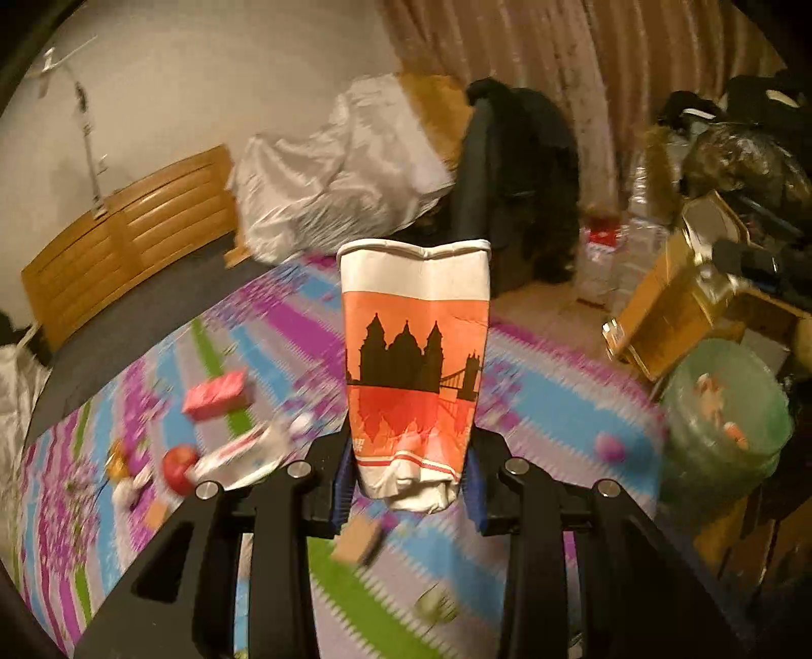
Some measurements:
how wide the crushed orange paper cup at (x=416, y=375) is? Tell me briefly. 0.040 metres, roughly.
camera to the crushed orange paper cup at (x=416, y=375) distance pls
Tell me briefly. The camera is 0.096 metres from the crushed orange paper cup at (x=416, y=375).
